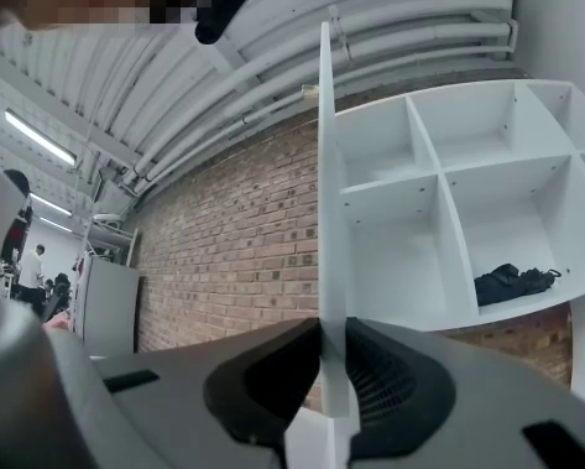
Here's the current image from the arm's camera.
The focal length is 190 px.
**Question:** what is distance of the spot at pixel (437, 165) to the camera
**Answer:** Approx. 12.7 in

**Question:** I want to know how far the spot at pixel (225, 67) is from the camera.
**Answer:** Approx. 40.8 in

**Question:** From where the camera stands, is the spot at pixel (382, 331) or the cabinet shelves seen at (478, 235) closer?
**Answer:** The spot at pixel (382, 331)

